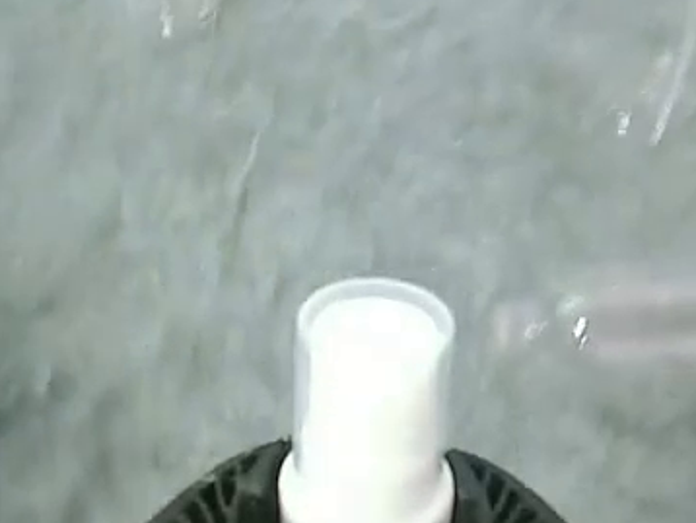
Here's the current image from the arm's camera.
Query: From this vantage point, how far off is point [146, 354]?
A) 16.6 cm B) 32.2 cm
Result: B
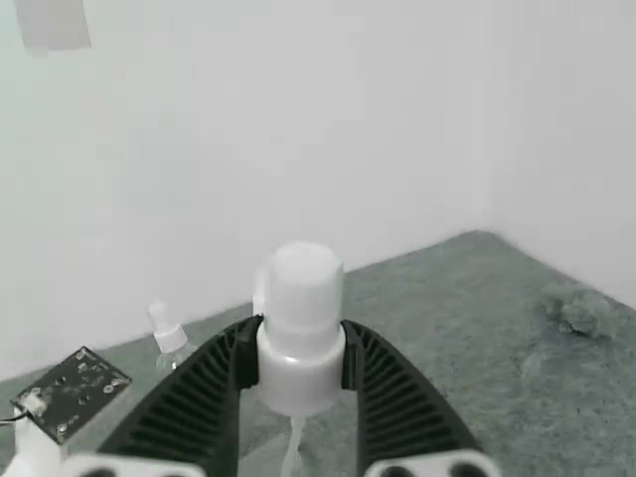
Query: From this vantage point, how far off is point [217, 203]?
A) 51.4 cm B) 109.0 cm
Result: A
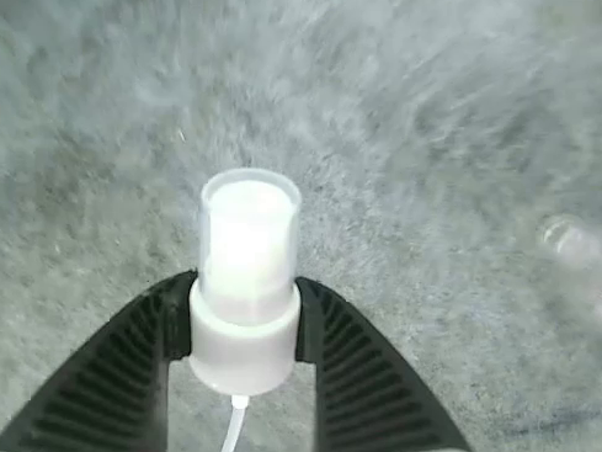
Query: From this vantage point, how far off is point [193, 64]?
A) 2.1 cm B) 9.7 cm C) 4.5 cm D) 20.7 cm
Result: D
